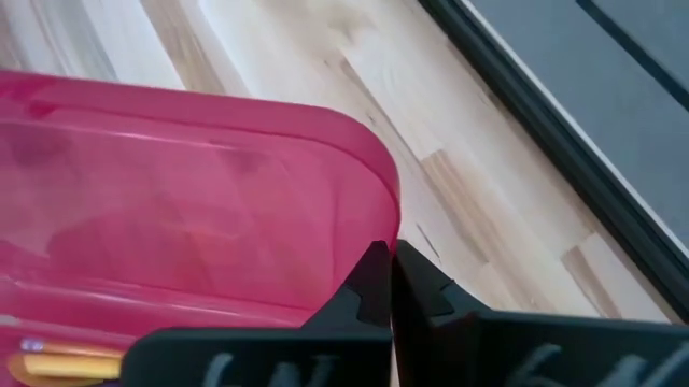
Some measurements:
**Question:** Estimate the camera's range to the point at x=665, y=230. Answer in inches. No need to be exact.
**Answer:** Around 10 inches.

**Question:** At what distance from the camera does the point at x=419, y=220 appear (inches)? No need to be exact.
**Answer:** Around 10 inches.

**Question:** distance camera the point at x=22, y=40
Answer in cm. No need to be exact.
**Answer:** Around 29 centimeters.

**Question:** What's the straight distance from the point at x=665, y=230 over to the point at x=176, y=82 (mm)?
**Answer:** Around 393 millimeters.

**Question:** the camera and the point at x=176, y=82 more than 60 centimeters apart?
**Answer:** No.

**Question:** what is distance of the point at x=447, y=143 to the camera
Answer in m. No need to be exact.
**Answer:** Around 0.28 meters.

